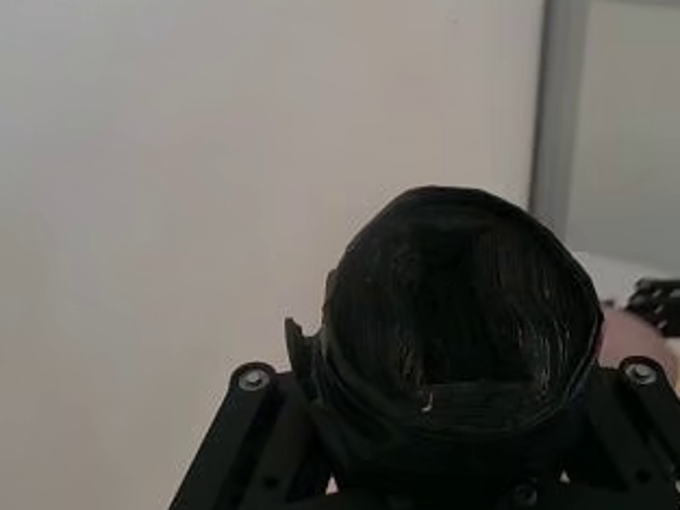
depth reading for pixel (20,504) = 31 cm
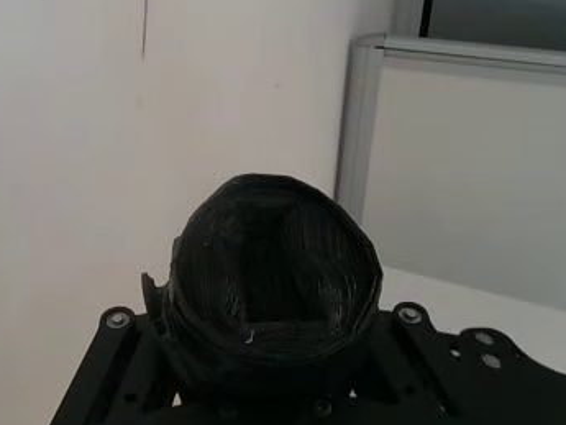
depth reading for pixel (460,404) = 14 cm
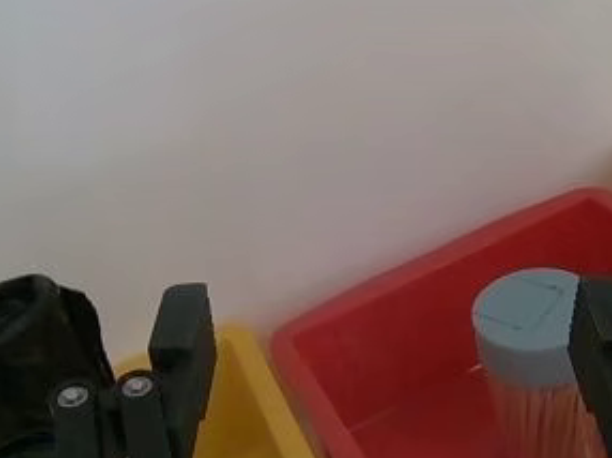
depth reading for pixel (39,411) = 27 cm
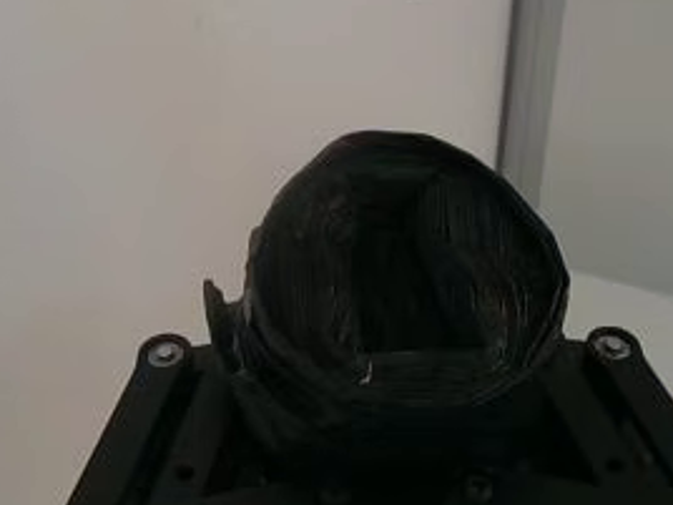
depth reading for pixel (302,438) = 13 cm
